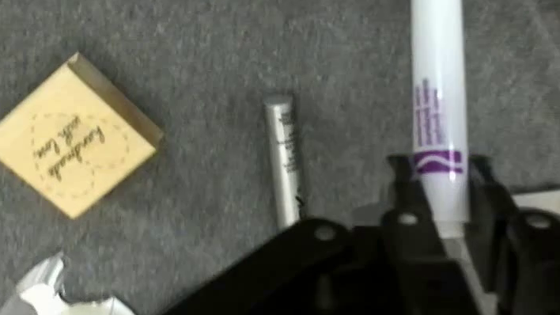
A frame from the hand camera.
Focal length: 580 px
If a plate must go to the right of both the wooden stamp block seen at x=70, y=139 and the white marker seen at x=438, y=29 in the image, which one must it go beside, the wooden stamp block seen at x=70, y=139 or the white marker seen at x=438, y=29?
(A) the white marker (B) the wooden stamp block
(A)
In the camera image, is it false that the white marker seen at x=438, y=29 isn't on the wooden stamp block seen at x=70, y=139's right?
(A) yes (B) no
(A)
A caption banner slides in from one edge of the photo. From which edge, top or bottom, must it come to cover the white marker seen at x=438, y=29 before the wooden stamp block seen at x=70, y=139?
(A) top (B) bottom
(A)
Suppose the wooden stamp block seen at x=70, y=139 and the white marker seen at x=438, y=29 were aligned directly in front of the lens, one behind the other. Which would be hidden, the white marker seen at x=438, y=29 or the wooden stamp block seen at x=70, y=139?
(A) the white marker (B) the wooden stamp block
(B)
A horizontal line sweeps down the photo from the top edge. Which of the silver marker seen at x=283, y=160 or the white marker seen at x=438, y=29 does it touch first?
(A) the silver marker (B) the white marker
(B)
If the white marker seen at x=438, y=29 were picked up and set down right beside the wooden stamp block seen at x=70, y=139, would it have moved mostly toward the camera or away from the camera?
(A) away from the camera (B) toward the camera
(A)
